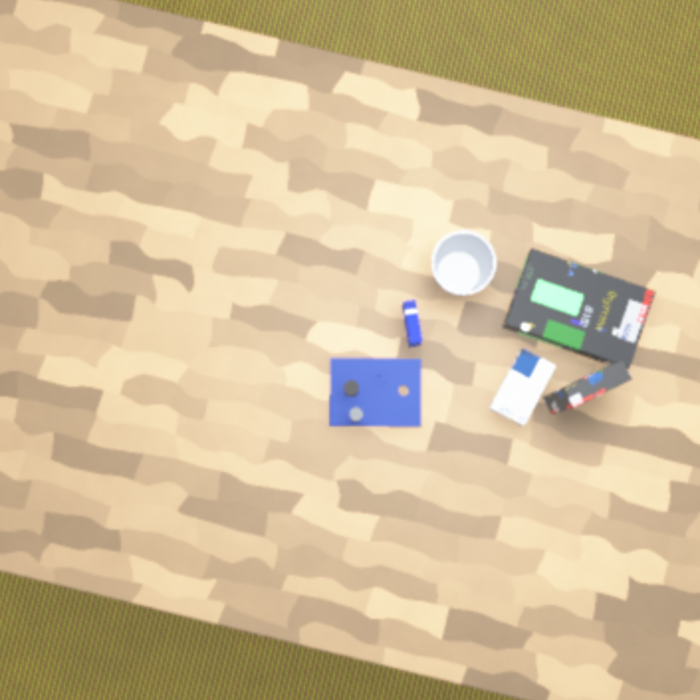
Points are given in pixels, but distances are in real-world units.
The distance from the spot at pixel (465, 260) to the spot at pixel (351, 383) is 20.9 cm.
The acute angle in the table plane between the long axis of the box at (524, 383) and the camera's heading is 30 degrees.
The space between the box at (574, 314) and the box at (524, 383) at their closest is 1.9 cm.
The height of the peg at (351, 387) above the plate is 2.0 cm.
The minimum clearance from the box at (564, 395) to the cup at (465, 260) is 14.8 cm.
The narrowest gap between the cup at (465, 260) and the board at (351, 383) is 8.6 cm.
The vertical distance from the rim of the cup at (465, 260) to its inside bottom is 5.4 cm.
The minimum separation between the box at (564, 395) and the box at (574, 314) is 1.2 cm.
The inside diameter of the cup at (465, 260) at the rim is 7.1 cm.
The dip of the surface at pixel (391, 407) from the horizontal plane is 0 degrees.
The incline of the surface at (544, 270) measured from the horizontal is 0 degrees.
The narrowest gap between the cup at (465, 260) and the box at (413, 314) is 3.3 cm.
